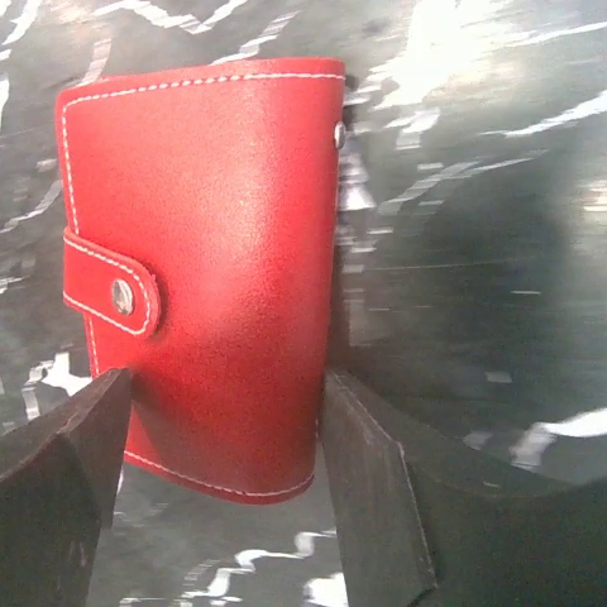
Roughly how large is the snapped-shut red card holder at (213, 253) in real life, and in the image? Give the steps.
True span ≈ 10.6 cm
Edges: (200, 67), (200, 490)
Apparent span = 490 - 67 = 423 px
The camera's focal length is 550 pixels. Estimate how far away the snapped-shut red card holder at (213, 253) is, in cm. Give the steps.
Depth = focal length · true span / apparent span = 550 · 10.6 / 423 = 13.8 cm
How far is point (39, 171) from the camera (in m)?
0.18
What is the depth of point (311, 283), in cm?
12.8
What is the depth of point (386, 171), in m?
0.13
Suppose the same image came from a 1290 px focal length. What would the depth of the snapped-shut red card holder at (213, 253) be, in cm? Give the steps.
Depth = focal length · true span / apparent span = 1290 · 10.6 / 423 = 32.3 cm
